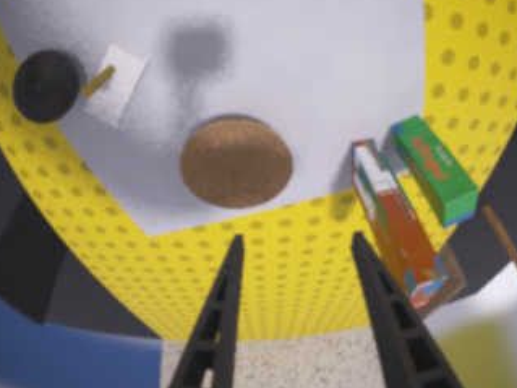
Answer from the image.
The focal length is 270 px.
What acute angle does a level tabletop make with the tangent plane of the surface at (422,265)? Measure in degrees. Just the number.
90
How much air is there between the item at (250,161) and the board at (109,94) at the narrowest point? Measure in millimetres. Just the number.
57
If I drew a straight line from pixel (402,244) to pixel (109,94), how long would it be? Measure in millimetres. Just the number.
233
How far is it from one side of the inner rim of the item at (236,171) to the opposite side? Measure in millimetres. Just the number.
91
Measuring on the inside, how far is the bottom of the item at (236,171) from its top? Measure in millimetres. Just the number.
25
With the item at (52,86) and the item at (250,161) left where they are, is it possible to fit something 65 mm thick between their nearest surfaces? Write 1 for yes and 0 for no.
1
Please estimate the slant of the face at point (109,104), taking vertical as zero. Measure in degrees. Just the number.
90
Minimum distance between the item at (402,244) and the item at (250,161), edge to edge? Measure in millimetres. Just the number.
59
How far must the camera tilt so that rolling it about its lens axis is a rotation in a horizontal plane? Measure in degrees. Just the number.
46
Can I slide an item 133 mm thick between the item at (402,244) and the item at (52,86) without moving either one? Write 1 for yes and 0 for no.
1
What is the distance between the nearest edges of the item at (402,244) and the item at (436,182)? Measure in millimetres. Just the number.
20
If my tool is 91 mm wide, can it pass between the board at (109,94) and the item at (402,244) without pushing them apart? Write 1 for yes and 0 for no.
1
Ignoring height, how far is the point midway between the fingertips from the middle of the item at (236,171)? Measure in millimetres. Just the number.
54
